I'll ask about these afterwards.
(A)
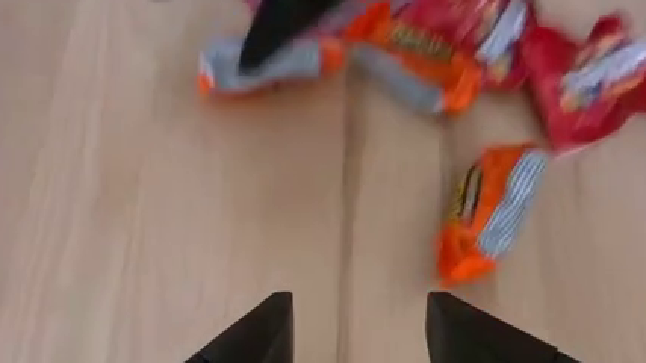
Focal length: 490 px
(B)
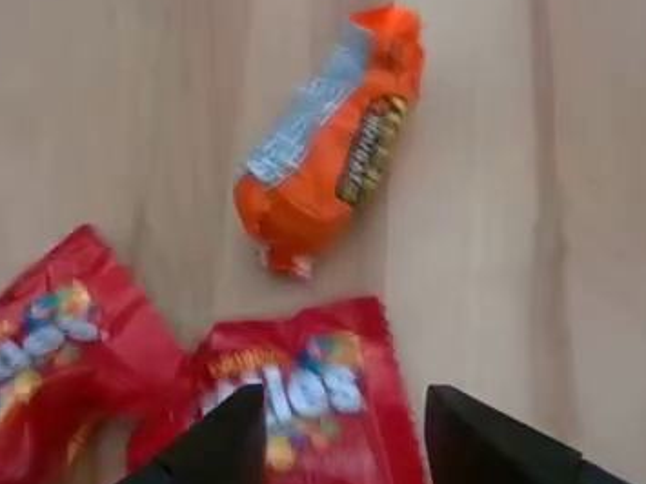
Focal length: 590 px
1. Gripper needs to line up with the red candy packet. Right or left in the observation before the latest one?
right
